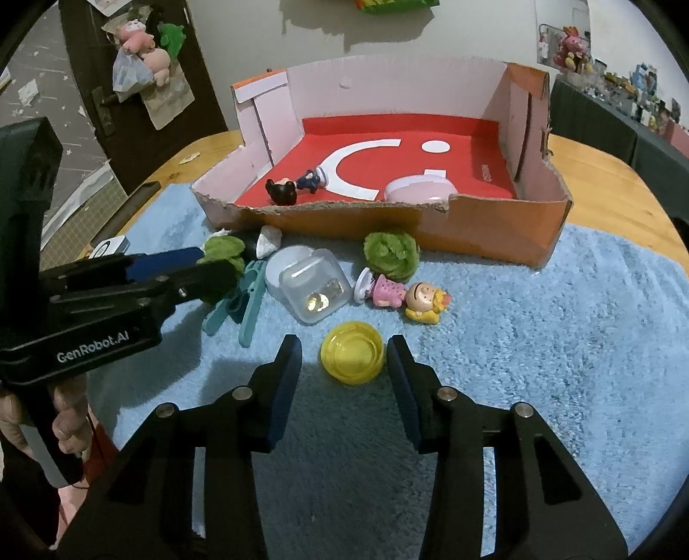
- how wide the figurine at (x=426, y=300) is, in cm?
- Something like 2.1 centimetres.
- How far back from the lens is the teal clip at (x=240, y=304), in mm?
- It's about 158 millimetres away.
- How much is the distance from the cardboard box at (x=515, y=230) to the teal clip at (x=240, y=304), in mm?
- Approximately 167 millimetres.
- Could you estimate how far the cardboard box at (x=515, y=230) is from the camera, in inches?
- Somewhere near 4.6 inches.
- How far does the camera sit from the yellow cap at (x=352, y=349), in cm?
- 12.5 centimetres or so.
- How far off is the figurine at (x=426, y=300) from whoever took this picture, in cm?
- Estimated at 13.1 centimetres.
